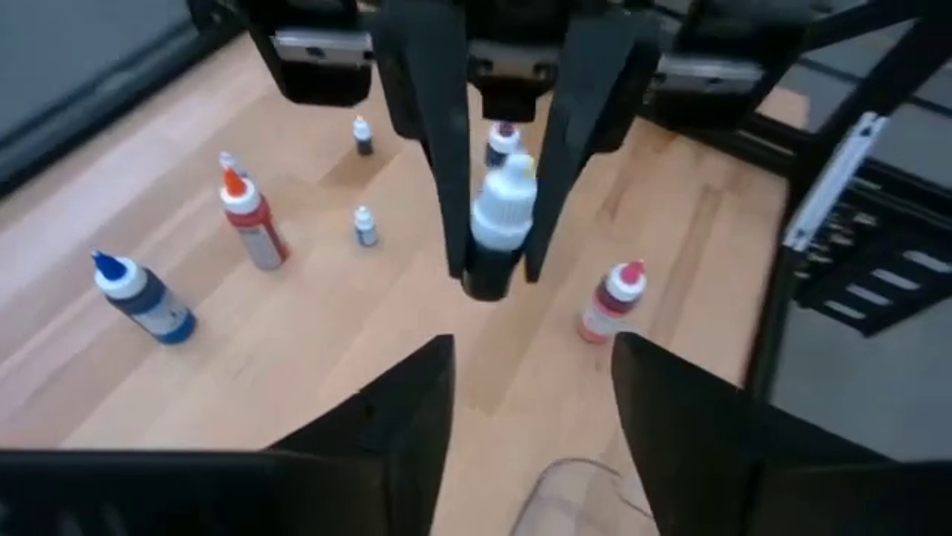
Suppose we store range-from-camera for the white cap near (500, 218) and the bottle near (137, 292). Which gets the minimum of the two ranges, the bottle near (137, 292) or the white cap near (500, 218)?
the white cap
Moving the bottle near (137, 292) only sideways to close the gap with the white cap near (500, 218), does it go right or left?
right
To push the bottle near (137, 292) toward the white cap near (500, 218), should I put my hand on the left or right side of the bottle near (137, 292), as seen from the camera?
left
